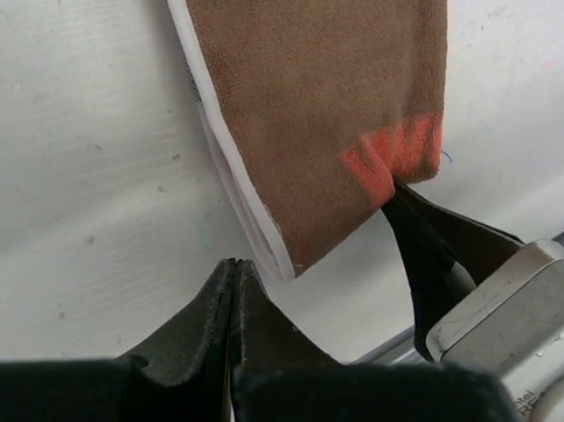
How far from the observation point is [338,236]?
0.755 ft

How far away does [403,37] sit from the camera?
0.714ft

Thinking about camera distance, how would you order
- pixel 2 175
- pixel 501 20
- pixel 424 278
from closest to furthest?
pixel 2 175 < pixel 424 278 < pixel 501 20

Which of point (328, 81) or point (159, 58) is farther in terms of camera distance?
point (328, 81)

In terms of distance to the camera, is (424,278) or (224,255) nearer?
(424,278)

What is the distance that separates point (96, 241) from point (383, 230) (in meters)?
0.172

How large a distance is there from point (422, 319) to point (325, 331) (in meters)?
0.119

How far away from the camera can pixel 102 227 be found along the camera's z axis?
187mm

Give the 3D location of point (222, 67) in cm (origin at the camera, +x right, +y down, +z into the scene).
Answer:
(-2.4, -5.7, 17.6)

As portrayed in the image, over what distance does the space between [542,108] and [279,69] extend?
24.3 centimetres

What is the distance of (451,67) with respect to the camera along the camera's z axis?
0.266 m

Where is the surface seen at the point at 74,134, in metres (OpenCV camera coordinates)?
(-0.079, -0.029, 0.167)

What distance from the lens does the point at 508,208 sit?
0.361m

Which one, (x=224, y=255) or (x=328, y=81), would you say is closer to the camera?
(x=328, y=81)

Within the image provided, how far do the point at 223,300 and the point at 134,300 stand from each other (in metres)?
0.117

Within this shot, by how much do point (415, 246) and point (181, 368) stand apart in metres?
0.165

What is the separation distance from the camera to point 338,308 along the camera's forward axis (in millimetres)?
292

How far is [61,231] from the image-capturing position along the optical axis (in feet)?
0.584

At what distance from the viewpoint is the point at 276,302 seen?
0.260 m

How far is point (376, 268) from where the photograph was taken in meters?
0.298

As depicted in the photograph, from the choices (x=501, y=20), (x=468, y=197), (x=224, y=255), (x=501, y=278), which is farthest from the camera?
(x=468, y=197)

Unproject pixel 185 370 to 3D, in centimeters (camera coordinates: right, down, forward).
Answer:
(-1.4, 2.3, 6.7)

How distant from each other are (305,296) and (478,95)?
16.8 cm
